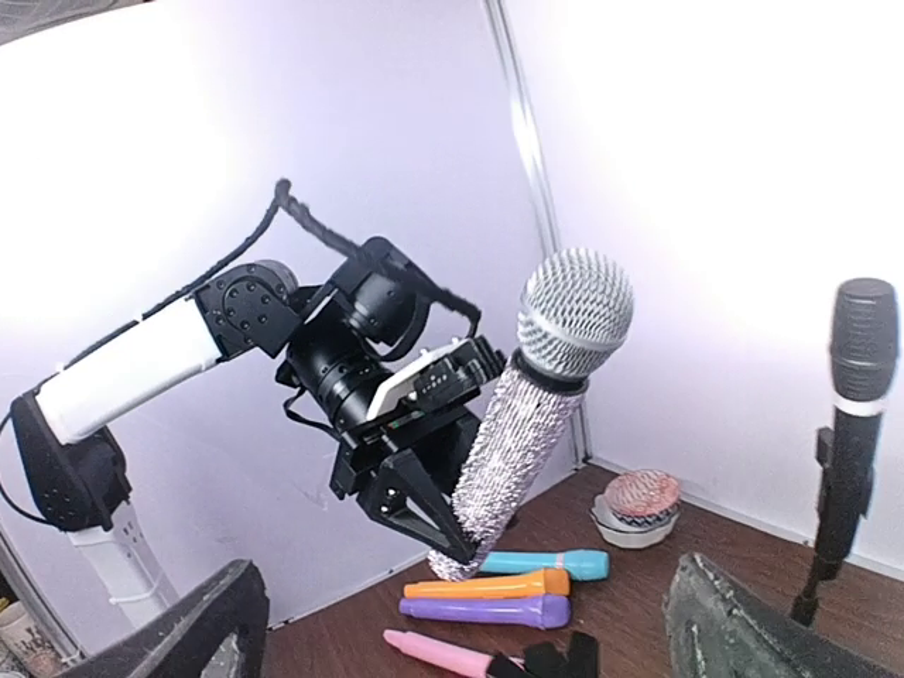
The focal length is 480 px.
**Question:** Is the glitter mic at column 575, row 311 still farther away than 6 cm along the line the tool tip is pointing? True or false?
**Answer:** True.

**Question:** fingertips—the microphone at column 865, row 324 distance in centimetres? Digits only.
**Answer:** 23.7

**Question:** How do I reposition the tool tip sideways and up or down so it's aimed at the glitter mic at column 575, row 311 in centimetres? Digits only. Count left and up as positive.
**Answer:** (-4.6, 1.9)

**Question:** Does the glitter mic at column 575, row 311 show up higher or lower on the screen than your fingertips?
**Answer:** Higher.

